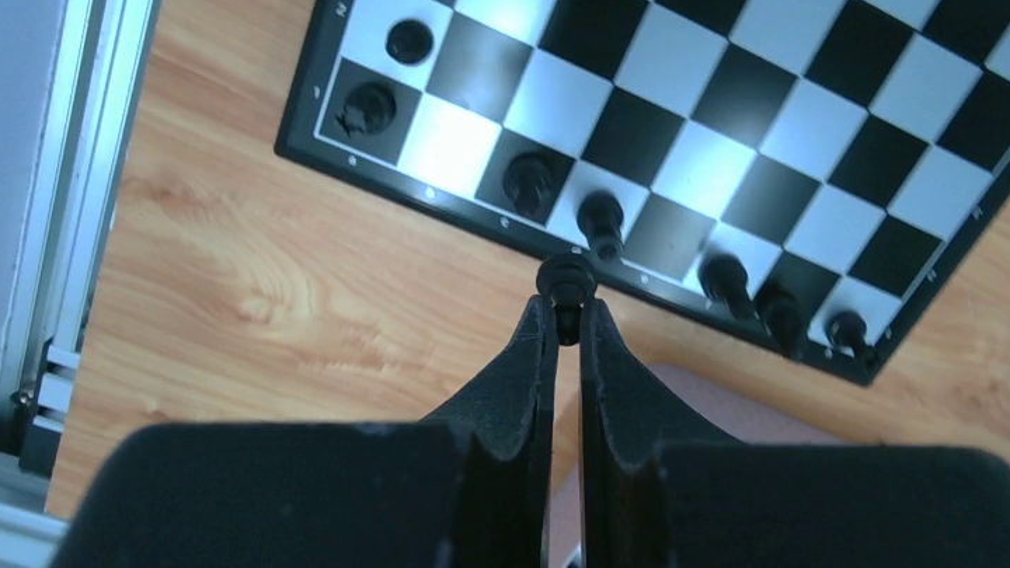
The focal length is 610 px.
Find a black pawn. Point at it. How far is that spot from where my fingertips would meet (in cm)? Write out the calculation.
Where the fingertips would meet: at (569, 308), depth ≈ 14.9 cm
Black pawn: at (599, 213), depth ≈ 24.0 cm
Forward = object depth - fingertip depth = 24.0 - 14.9 = 9.1 cm
Right of the fingertips ≈ 1.1 cm
Down from the fingertips ≈ -2.7 cm
Total distance = √(forward² + right² + down²) = √(9.1² + 1.1² + (-2.7)²) = 9.6 cm
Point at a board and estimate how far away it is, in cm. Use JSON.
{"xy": [797, 66], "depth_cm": 22.6}
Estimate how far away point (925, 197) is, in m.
0.248
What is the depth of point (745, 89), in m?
0.228
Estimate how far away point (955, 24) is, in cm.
22.2
